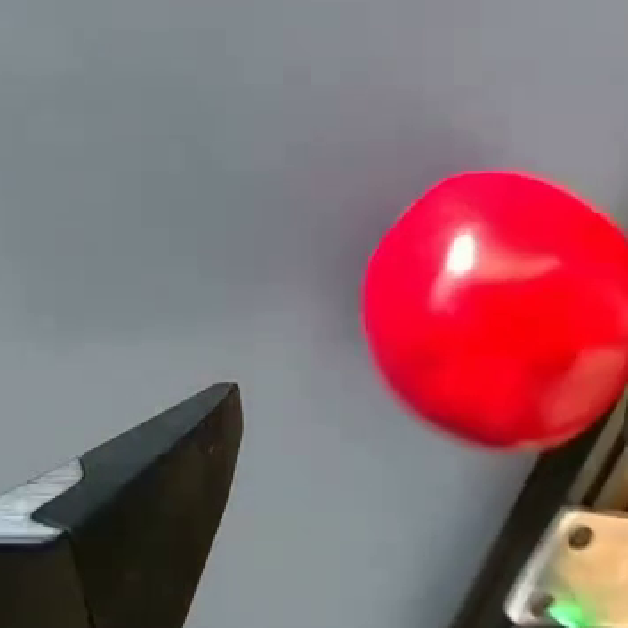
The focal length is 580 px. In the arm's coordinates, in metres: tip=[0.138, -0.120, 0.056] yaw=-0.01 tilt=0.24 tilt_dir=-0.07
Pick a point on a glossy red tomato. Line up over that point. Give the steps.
Glossy red tomato: at (506, 301)
Where the gripper would land: (417, 358)
Error right in the picture ≈ 0.020 m
Error up in the picture ≈ 0.014 m
Picture right, in the arm's axes = (cos(yaw), sin(yaw)) = (cos(-0.01), sin(-0.01)) = (1.000, -0.010)
Picture up, in the arm's axes = (-sin(yaw), cos(yaw)) = (0.010, 1.000)
Move = error right · picture right + error up · picture up = 0.020 · (1.000, -0.010) + 0.014 · (0.010, 1.000) = (0.020, 0.014) m
Goal = tip + move = (0.138, -0.120) + (0.020, 0.014) = (0.158, -0.106) m
Distance to move = √(0.020² + 0.014²) = 0.024 m
Lined up to begin with (within 0.02 m)? 0.024 ≥ 0.02, so no
